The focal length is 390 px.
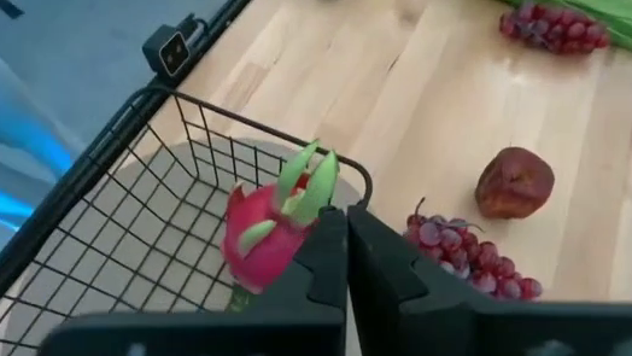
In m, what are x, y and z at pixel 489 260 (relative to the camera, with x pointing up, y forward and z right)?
(-0.074, 0.359, 0.155)

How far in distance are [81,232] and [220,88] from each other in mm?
232

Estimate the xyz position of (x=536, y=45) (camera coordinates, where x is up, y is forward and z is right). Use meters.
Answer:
(0.182, 0.533, 0.301)

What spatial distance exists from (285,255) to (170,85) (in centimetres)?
30.5

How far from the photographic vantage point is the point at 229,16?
0.554 meters

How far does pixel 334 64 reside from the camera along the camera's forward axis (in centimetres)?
51.3

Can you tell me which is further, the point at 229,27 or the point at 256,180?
the point at 229,27

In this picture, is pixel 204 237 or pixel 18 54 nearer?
pixel 204 237

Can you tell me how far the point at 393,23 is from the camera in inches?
21.70

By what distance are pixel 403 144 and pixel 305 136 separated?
11.5 cm

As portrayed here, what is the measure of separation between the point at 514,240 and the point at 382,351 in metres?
0.388

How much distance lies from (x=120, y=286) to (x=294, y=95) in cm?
29.0

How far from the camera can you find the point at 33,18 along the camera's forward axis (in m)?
1.727

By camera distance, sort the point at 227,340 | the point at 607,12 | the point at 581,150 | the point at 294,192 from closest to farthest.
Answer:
the point at 227,340 → the point at 294,192 → the point at 581,150 → the point at 607,12

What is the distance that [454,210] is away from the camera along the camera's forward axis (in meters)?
0.421

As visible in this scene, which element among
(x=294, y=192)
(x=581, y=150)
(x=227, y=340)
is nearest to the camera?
(x=227, y=340)

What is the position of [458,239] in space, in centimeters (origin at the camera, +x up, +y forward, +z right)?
(-5.3, 34.4, 12.3)

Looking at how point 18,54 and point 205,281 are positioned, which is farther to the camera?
point 18,54

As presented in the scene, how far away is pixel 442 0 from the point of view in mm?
575

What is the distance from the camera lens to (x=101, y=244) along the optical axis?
0.389m

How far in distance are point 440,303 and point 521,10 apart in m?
0.579

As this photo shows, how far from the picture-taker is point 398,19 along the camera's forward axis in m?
0.555

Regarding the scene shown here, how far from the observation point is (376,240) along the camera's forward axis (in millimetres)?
82
